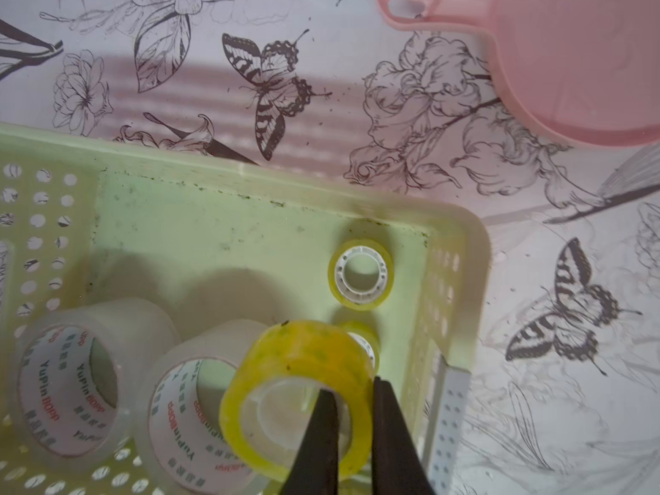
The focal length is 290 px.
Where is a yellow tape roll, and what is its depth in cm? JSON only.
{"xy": [357, 298], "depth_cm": 19.7}
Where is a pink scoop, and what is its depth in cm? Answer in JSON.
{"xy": [588, 50], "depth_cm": 19.3}
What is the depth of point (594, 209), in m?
0.20
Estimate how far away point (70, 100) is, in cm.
23.7
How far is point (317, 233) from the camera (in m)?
0.21
